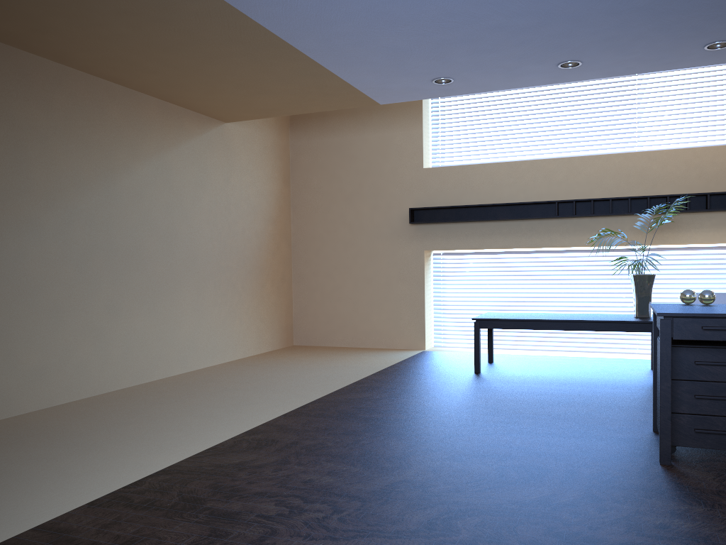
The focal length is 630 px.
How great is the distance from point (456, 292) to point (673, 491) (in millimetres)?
5827

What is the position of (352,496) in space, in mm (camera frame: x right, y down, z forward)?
(-57, 1068, 3242)

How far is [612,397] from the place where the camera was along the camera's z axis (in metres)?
5.51

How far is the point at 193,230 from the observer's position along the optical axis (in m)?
7.34

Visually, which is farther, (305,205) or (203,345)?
(305,205)

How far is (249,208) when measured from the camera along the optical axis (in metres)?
8.46

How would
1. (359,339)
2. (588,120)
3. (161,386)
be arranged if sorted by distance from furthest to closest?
(359,339), (588,120), (161,386)

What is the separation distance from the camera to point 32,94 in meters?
5.33

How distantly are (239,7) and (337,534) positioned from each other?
357 cm

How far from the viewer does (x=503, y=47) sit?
5359 millimetres

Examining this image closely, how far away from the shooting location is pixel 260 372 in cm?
716

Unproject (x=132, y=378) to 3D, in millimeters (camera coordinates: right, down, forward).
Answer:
(-2353, 914, 6428)

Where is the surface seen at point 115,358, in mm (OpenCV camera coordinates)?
(-2446, 687, 6203)

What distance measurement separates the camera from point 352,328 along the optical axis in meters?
9.23

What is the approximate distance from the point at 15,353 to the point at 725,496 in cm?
513

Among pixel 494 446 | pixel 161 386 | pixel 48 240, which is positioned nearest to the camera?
pixel 494 446

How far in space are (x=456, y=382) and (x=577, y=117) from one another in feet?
13.8

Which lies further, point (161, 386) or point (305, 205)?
point (305, 205)

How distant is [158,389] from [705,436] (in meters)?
4.77

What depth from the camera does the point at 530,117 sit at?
27.9 feet

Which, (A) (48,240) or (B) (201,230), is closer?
(A) (48,240)

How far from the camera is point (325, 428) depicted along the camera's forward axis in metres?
4.60

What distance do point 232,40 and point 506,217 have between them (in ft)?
14.8
